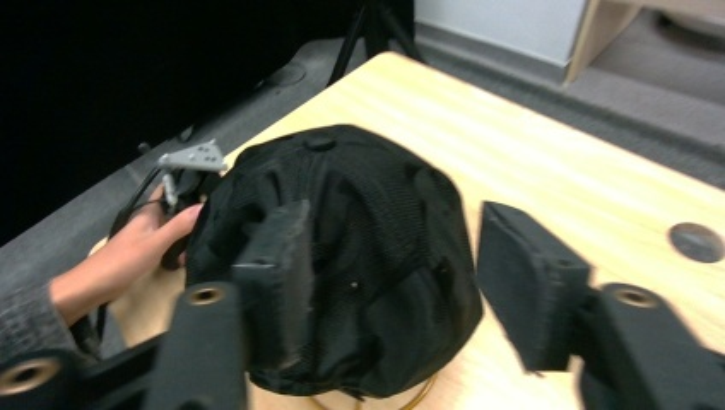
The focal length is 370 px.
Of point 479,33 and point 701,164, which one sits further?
point 479,33

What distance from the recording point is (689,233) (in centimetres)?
39.6

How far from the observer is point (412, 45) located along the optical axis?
152.9cm

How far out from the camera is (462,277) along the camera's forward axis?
202 millimetres

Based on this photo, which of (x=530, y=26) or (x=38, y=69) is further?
(x=530, y=26)

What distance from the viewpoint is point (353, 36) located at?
60.47 inches

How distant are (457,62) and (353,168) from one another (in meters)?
1.657

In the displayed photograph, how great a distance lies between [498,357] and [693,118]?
1.388m

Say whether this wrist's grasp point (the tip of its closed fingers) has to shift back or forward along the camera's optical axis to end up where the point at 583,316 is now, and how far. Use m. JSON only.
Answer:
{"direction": "back", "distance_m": 0.044}

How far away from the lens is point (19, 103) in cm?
105.9

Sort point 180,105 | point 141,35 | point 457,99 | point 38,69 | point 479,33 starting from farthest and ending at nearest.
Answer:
point 479,33 > point 180,105 > point 141,35 > point 38,69 > point 457,99

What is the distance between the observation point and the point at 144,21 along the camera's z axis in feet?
3.822

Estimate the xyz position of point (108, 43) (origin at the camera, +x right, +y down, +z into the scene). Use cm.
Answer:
(-77.4, -49.9, 112.9)

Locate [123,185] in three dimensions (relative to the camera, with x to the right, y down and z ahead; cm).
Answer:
(-97.4, -8.5, 151.5)

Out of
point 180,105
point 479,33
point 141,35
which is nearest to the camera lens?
point 141,35

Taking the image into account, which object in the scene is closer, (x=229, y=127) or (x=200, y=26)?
(x=200, y=26)

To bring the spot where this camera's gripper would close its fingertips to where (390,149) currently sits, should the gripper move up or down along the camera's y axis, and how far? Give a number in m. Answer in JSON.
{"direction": "up", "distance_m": 0.039}

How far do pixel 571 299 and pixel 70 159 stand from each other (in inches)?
61.71

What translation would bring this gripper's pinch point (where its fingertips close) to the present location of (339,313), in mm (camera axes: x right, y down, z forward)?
(-19, 43, 65)

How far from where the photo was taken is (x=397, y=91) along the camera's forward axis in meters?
0.624

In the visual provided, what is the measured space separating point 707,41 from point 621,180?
1.572m

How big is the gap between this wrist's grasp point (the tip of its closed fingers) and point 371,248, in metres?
0.067

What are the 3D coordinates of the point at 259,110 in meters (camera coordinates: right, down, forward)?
(-0.445, -0.420, 1.621)

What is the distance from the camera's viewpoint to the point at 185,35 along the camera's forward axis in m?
1.278

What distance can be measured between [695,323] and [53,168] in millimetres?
1615

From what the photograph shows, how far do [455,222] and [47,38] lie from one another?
131.7 centimetres

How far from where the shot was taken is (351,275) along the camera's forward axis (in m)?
0.179
